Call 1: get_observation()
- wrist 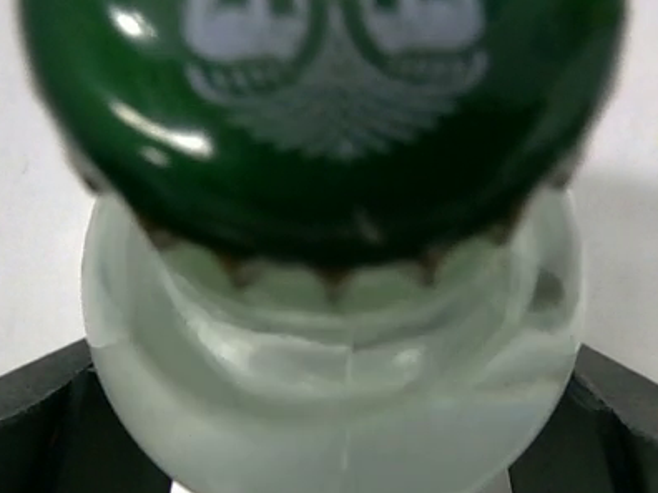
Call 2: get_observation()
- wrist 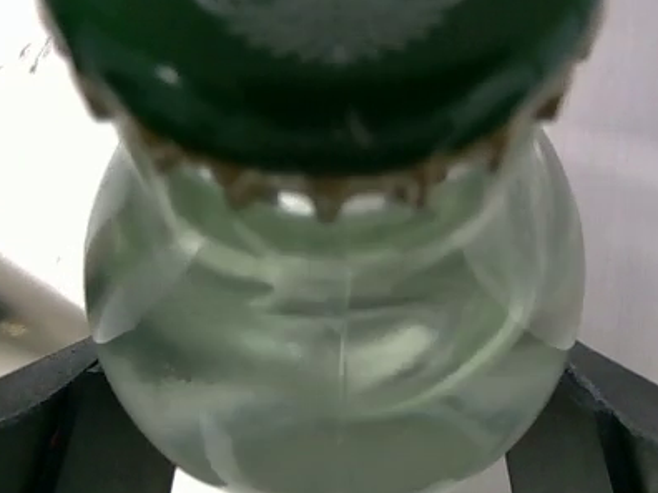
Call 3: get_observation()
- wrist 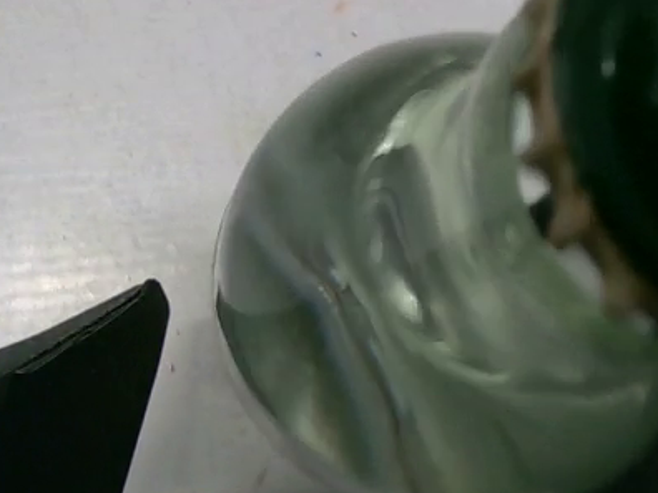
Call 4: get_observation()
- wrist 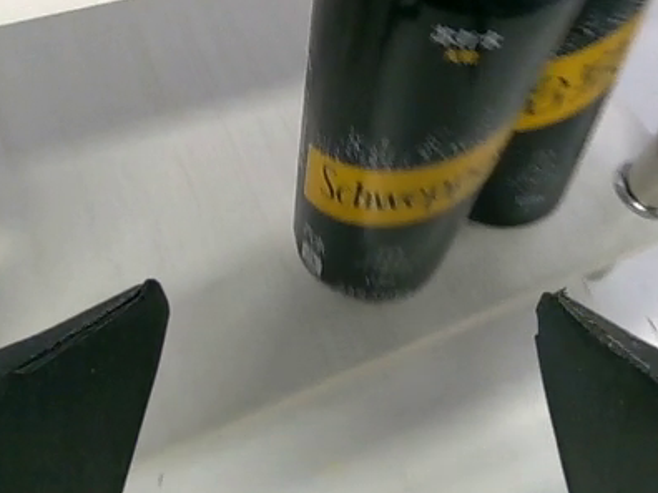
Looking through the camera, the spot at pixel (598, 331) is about 11cm away.
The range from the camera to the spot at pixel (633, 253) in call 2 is 19cm.
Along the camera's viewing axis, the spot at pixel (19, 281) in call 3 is 18cm out.
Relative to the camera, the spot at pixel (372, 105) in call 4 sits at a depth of 14cm.
